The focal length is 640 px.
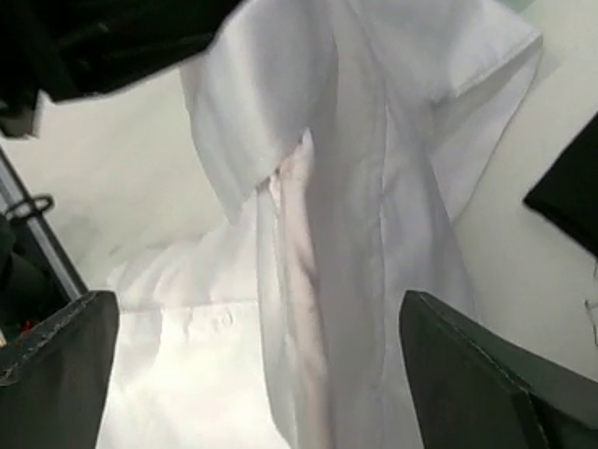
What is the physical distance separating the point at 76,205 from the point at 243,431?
303 millimetres

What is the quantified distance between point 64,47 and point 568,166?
0.422m

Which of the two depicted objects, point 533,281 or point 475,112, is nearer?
point 533,281

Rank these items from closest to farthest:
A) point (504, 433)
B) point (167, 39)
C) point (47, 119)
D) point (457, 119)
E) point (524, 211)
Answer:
point (504, 433), point (167, 39), point (524, 211), point (457, 119), point (47, 119)

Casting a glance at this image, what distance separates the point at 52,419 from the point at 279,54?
0.132 m

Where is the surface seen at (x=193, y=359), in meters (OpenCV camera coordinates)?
(-0.087, 0.111, 0.519)

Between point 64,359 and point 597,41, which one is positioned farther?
point 597,41

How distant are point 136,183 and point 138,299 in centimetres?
14.2

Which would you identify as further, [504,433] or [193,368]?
[193,368]

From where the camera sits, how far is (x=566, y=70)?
0.556 meters

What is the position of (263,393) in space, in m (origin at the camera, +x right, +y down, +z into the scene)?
(-0.028, 0.131, 0.494)

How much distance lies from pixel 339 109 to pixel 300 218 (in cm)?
5.8

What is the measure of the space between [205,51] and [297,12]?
0.106 feet

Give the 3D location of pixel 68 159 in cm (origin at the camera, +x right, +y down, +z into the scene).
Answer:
(-25.0, -7.1, 67.6)

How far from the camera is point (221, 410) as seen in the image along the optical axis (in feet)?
1.632

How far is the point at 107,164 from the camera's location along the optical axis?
25.82 inches

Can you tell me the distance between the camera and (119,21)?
189mm

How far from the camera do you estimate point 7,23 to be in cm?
17.2

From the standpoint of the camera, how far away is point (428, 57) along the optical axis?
506 mm

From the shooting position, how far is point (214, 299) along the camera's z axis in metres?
0.533

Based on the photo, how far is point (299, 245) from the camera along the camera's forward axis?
186 mm

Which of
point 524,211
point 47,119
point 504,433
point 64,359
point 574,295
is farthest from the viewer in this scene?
point 47,119

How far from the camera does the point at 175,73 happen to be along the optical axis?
2.260ft
